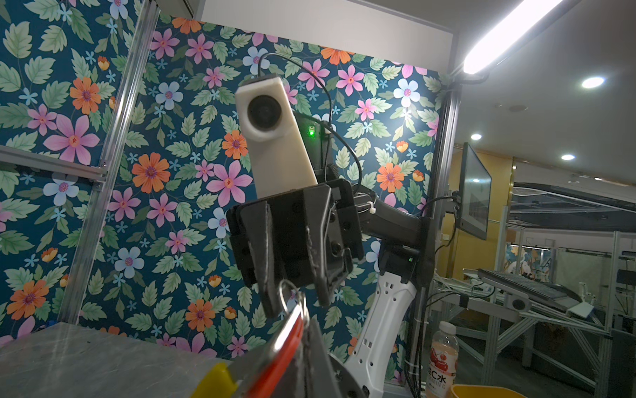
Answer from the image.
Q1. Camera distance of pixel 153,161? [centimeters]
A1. 71.0 centimeters.

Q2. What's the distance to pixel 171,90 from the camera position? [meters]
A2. 0.728 meters.

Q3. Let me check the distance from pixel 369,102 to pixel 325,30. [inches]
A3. 13.1 inches.

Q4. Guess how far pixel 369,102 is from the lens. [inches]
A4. 30.0 inches.

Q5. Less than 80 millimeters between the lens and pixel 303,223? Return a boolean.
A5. False

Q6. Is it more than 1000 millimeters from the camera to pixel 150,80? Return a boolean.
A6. False

